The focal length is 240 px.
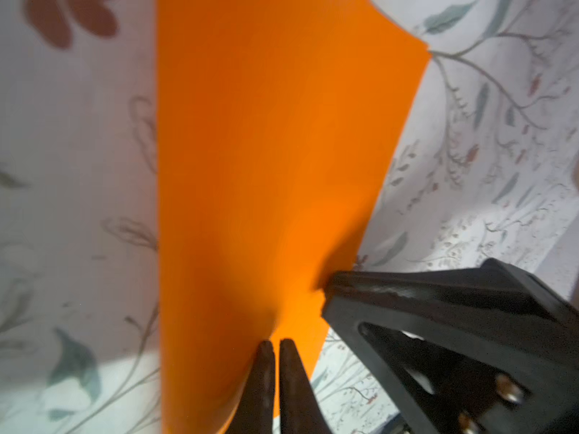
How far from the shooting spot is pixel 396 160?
4.17 inches

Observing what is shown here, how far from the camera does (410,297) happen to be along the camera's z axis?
98mm

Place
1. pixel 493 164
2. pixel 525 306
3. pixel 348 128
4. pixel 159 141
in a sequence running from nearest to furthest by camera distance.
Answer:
pixel 159 141 < pixel 348 128 < pixel 525 306 < pixel 493 164

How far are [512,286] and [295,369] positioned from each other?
9.8 cm

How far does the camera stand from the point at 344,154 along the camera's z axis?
0.086 m

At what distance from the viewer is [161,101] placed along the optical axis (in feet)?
0.169

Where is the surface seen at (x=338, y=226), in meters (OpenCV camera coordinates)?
(0.020, 0.004, 0.103)

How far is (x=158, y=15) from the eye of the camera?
1.79 inches

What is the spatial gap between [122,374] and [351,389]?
7.87 inches

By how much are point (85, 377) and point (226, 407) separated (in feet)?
0.215

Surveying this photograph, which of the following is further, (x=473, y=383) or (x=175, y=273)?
(x=473, y=383)

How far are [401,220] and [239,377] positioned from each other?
0.106m

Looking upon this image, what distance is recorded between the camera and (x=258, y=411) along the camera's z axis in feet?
0.202

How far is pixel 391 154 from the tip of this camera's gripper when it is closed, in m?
0.088

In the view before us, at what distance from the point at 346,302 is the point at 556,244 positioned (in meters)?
0.630

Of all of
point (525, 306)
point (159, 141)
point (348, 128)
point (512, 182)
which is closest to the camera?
point (159, 141)

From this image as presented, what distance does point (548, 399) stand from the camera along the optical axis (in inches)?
3.06

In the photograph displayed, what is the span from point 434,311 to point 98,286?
0.109m

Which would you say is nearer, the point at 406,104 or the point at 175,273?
the point at 175,273

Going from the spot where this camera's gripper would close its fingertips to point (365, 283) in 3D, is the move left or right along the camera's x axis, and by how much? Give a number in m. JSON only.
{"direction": "right", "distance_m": 0.038}

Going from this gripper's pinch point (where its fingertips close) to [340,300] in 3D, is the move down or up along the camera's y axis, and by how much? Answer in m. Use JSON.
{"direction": "up", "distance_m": 0.017}

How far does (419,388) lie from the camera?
105mm

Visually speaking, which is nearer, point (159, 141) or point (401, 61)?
point (159, 141)

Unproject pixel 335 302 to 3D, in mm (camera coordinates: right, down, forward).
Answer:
(19, 34, 106)

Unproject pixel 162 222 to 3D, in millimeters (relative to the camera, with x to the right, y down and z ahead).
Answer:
(-34, 1, 63)

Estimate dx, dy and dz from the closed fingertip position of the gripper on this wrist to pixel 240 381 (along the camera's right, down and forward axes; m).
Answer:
(-0.017, 0.018, 0.013)

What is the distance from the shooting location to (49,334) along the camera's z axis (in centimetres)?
6.0
